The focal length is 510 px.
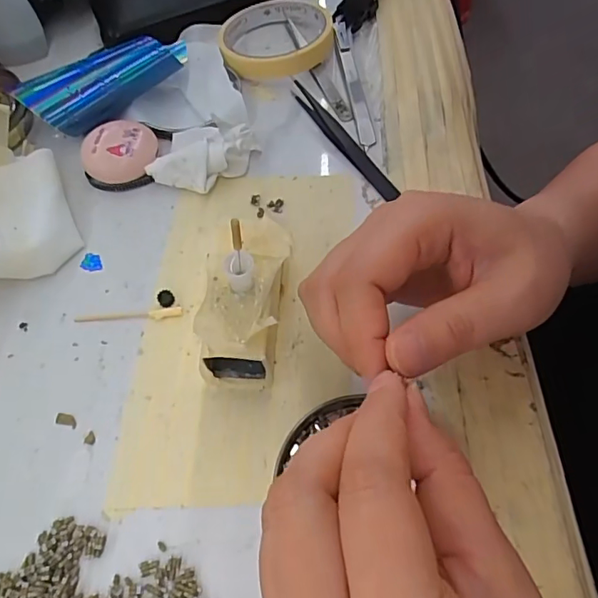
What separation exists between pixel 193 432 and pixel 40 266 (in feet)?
0.44

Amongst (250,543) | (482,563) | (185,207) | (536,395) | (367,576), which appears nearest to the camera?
(367,576)

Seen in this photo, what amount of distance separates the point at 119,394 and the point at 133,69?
21.1 centimetres

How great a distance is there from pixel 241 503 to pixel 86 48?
0.39 m

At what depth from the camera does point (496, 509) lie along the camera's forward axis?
0.22 meters

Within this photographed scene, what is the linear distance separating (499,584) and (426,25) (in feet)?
1.26

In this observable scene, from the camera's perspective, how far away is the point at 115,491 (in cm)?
23.3

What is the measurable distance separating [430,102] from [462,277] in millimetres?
199

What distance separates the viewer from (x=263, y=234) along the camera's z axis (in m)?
0.26

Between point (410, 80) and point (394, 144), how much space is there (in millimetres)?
62

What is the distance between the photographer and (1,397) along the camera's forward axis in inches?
10.08

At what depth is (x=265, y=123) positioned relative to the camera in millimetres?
350

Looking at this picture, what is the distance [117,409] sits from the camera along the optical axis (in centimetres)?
25.1

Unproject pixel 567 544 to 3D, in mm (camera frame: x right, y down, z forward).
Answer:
(109, 100, 218)

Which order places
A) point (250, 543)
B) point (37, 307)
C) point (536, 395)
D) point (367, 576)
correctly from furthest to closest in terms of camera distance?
1. point (37, 307)
2. point (536, 395)
3. point (250, 543)
4. point (367, 576)

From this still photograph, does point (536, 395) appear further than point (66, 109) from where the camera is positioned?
No

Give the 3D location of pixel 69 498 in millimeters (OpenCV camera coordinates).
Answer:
(-104, 89, 232)

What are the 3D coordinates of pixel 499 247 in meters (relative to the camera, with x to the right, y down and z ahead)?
(0.076, -0.020, 0.195)

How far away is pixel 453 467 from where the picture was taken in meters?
0.15

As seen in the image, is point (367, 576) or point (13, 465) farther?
point (13, 465)

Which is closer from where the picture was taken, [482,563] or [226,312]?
[482,563]

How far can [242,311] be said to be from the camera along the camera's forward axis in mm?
238

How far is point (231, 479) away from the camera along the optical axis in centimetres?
23.4
